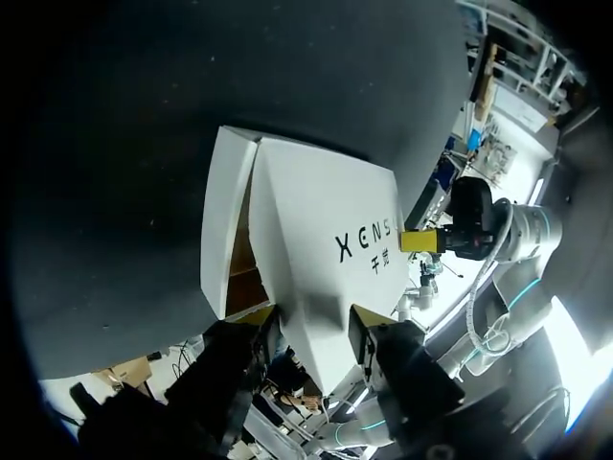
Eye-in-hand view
depth reading for the spot at column 187, row 265 (centimetres): 13.6
depth reading for the spot at column 306, row 309 (centimetres): 9.8
depth reading for the spot at column 228, row 165 (centimetres): 9.2
depth reading for the spot at column 301, row 294 (centimetres): 9.6
depth reading for the spot at column 314, row 345 (centimetres): 10.4
depth reading for the spot at column 348, row 330 (centimetres): 12.5
depth of the spot at column 329, row 331 (centimetres): 11.2
the spot at column 306, row 309 ↔ the spot at column 329, row 331 distance (centimetres): 2.7
